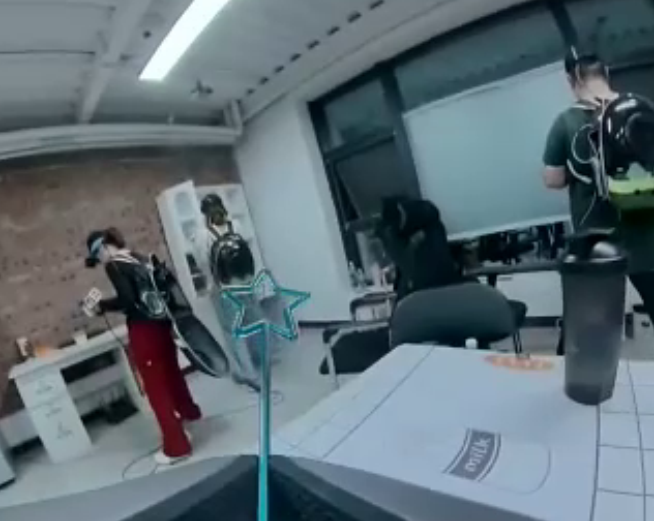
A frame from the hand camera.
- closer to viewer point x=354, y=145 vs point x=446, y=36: point x=446, y=36
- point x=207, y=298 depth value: 2.75 m
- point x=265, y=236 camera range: 3.81 m
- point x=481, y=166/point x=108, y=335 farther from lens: point x=481, y=166
